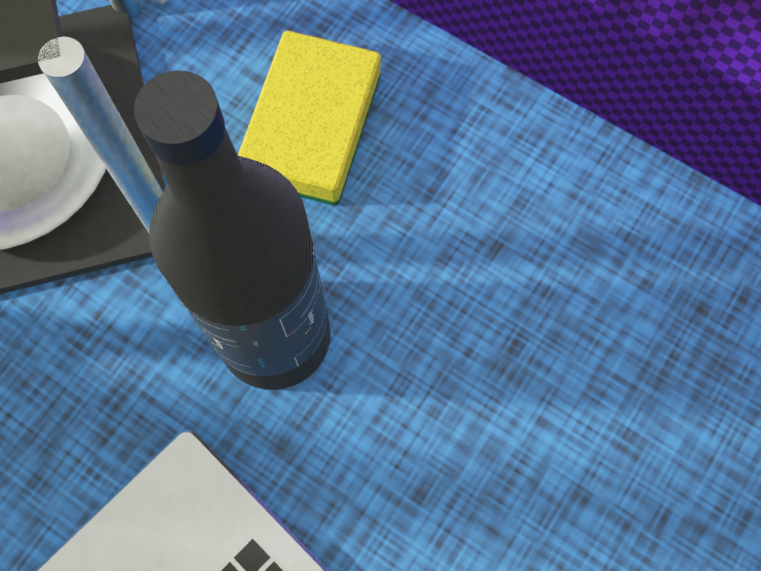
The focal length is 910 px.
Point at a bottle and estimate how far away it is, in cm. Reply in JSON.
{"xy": [232, 239], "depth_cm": 39.7}
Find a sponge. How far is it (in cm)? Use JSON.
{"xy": [313, 113], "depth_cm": 63.5}
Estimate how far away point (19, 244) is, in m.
0.627
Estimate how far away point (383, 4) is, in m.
0.698
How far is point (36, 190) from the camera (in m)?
0.635
